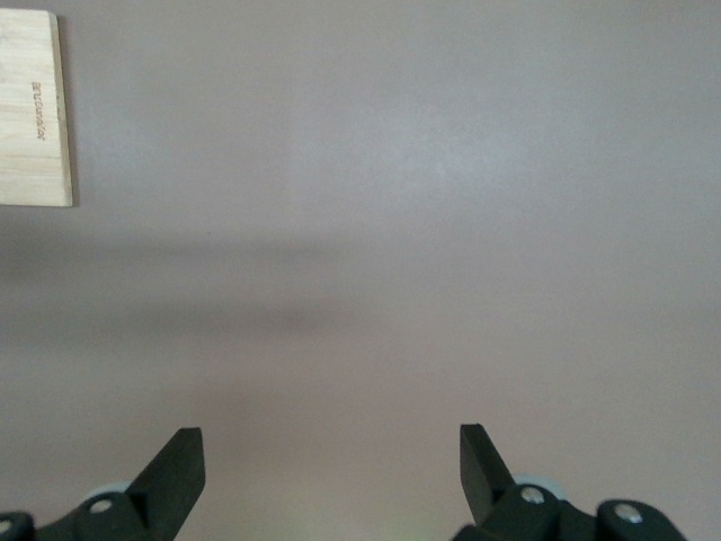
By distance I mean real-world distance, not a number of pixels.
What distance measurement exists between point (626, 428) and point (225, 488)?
613 millimetres

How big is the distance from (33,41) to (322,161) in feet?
1.272

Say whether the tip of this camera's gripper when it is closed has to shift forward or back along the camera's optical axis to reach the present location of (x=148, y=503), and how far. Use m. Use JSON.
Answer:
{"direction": "back", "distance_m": 0.050}

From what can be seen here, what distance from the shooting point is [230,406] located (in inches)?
25.26

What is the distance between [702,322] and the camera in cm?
61.3

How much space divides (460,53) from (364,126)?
0.151m

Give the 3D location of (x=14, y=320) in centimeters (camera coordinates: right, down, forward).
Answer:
(-50.2, 6.9, 62.0)

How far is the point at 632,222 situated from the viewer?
0.588m

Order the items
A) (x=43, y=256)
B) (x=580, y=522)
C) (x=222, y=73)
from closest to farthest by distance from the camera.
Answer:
1. (x=580, y=522)
2. (x=222, y=73)
3. (x=43, y=256)

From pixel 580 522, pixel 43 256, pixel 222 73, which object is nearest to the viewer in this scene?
pixel 580 522

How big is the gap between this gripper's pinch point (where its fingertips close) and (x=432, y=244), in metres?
0.456

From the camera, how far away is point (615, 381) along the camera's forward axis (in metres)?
0.630

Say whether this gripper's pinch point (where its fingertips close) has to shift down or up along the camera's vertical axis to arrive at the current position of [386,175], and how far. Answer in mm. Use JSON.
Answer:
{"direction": "up", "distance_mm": 189}

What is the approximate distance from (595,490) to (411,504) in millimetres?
282

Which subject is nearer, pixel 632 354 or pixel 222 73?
pixel 222 73

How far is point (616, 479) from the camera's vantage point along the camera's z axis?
2.162 ft

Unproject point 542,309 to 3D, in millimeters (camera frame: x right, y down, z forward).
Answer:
(252, 52, 612)

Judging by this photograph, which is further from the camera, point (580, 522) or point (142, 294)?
point (142, 294)

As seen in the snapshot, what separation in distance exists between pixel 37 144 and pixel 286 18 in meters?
0.362

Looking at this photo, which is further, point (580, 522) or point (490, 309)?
point (490, 309)

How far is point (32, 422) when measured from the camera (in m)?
0.649

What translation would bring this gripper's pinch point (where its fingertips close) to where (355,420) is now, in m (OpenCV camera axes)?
(-0.001, 0.160, 0.480)

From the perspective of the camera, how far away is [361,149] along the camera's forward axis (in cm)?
57.4

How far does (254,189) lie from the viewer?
585mm

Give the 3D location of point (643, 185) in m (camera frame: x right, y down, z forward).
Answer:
(0.376, -0.116, 0.579)

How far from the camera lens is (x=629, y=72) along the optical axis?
55.3cm

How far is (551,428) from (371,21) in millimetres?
619
